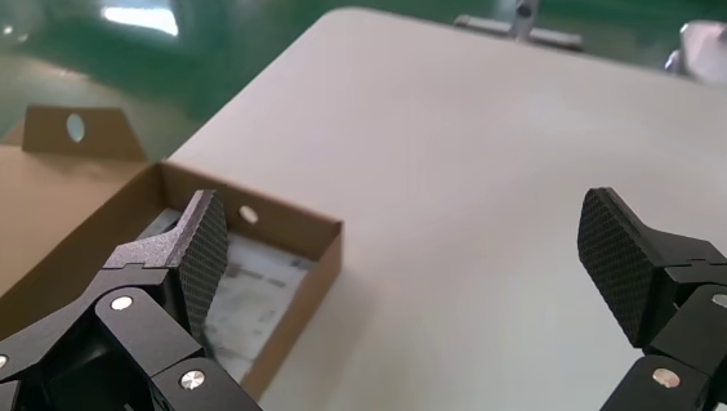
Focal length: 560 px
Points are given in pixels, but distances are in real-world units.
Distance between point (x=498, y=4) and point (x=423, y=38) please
~207.0 centimetres
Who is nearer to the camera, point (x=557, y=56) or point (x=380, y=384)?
point (x=380, y=384)
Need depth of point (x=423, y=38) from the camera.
~76.9 centimetres
